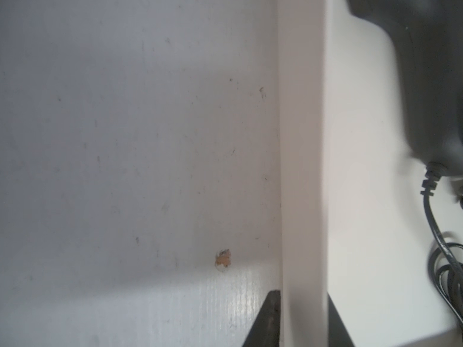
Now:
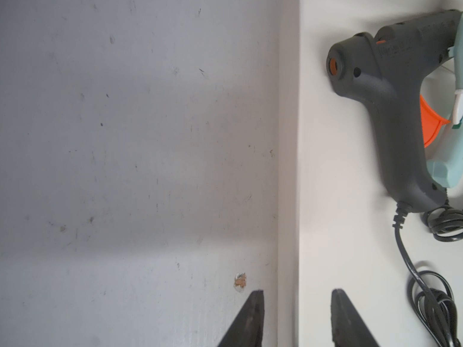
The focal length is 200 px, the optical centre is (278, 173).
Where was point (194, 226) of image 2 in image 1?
[157, 189]
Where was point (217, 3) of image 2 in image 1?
out of view
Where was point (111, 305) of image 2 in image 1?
[43, 295]
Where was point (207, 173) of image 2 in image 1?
[171, 117]
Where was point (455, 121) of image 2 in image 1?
moved
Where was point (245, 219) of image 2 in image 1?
[228, 181]
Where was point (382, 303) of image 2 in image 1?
[394, 279]
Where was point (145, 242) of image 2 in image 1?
[85, 211]
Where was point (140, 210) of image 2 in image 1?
[73, 166]
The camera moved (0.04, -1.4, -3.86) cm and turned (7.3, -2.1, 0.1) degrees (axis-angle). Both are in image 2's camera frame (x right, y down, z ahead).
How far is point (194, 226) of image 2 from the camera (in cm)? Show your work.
Same point in image 1: (157, 189)
Lens distortion: small
Corrected for the turn = (157, 189) rotated by (-7.3, 2.1, -0.1) degrees = (165, 215)
Shift in x = 165 - 194 = -29 px
Pixels from centre = 165 - 278 = -113 px
Depth = (focal length · move right - pixels from centre · move ahead) / shift = (200 · 0.04 - (-113) · (-3.86)) / (-29) = (8 - 436.18) / (-29) = -428.18 / (-29) = 14.8 cm
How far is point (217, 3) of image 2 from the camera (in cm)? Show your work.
Same point in image 1: out of view, so can't triangulate
Depth by eye ≈ 15.8 cm
